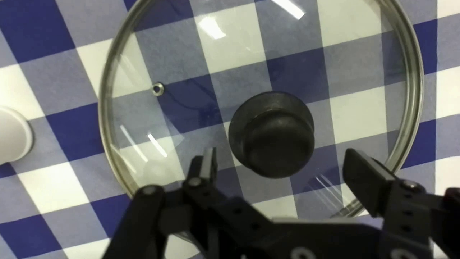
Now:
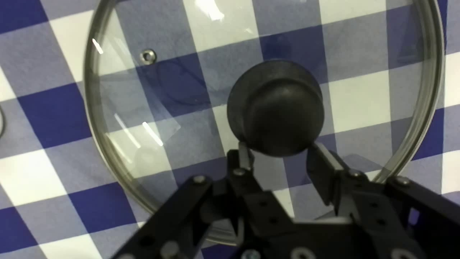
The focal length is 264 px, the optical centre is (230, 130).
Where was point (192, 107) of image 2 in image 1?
[205, 122]
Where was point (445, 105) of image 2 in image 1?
[437, 116]
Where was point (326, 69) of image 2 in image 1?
[328, 87]
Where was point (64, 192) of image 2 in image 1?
[87, 201]
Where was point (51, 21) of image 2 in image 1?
[78, 48]
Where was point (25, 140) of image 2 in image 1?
[52, 153]
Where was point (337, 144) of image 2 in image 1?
[338, 154]
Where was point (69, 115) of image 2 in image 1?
[93, 131]
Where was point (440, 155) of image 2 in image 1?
[433, 162]
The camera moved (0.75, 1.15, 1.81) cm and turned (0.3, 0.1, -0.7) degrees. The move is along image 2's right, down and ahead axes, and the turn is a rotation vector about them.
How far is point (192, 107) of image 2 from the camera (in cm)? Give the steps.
Match in image 1: (205, 122)
Lens distortion: small
With the camera's turn undone = (205, 122) rotated by (-0.3, -0.1, 0.7) degrees = (205, 123)
Shift in y = 123 - 107 = 16 px
Pixels from centre = 123 - 130 = -7 px
Depth = (focal length · move down - pixels from centre · move ahead) / shift = (264 · 1.15 - (-7) · 1.81) / 16 = (303.6 - (-12.67)) / 16 = 316.27 / 16 = 19.8 cm
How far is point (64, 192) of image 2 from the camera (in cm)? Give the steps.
Match in image 1: (87, 201)
Lens distortion: small
With the camera's turn undone = (87, 201) rotated by (-0.3, -0.1, 0.7) degrees = (85, 201)
Shift in x = 85 - 64 = 21 px
Pixels from centre = 85 - 230 = -145 px
Depth = (focal length · move right - pixels from centre · move ahead) / shift = (264 · 0.75 - (-145) · 1.81) / 21 = (198 - (-262.45)) / 21 = 460.45 / 21 = 21.9 cm
